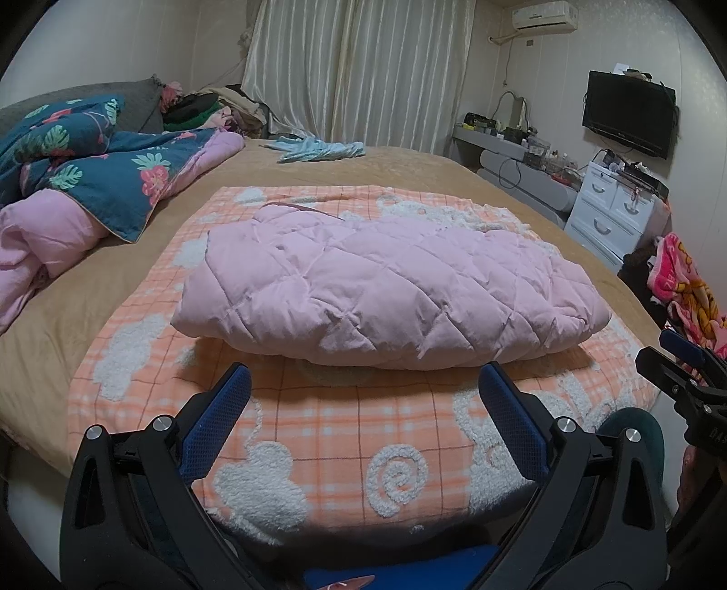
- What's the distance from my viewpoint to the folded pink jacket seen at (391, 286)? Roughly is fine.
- 27cm
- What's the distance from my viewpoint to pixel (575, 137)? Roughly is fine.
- 147cm
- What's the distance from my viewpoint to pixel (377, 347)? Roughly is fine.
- 25cm
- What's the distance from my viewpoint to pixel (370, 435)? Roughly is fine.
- 25cm
